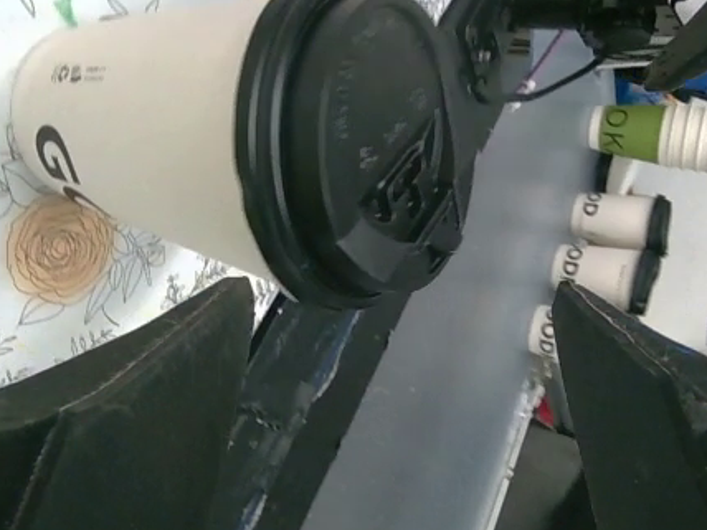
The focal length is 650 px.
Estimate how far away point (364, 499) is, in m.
0.460
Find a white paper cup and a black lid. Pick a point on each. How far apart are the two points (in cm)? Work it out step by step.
White paper cup: at (610, 220), depth ≈ 85.5 cm
Black lid: at (357, 215), depth ≈ 15.1 cm
Offset in the image plane ≈ 27.9 cm
Depth offset = 85.5 − 15.1 = 70.4 cm
Total distance = √(offset in the image plane² + depth offset²) = √(27.9² + 70.4²) = 75.7 cm
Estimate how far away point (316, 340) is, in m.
0.374
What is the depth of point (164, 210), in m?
0.168
